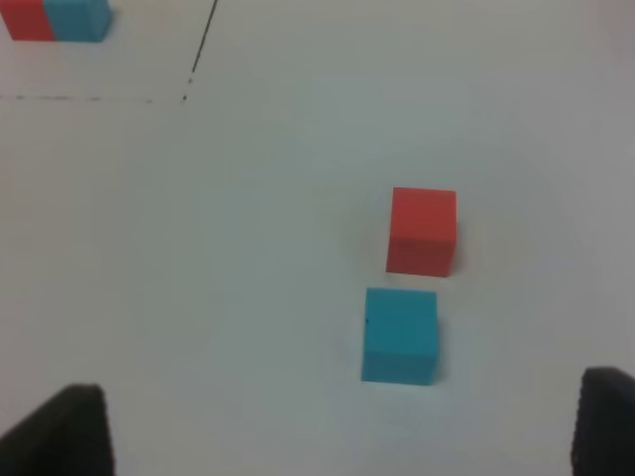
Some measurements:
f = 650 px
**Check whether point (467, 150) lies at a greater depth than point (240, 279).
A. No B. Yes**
B.

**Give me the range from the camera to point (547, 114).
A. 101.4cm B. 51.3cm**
B.

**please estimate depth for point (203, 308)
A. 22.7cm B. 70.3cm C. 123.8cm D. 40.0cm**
D.

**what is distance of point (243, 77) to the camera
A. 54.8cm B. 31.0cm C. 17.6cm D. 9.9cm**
A.

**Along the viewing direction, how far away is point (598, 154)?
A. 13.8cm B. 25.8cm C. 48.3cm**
C.

